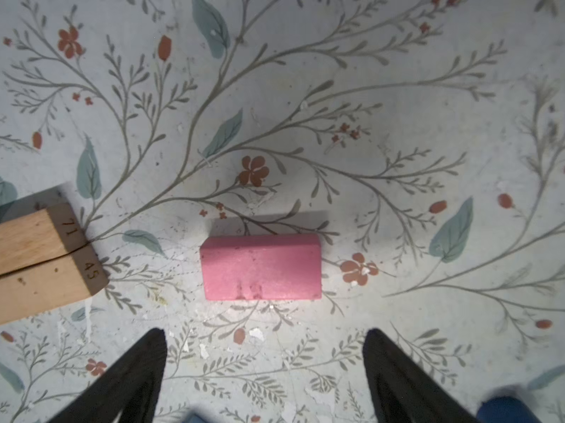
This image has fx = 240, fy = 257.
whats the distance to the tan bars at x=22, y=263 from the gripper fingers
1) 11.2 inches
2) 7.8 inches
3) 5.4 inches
3)
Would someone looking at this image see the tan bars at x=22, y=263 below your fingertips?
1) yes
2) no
2)
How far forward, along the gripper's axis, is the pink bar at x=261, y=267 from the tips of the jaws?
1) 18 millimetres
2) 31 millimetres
2)
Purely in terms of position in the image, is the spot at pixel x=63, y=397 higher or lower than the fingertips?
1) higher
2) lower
2)
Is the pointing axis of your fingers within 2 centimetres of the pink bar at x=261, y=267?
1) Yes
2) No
1)
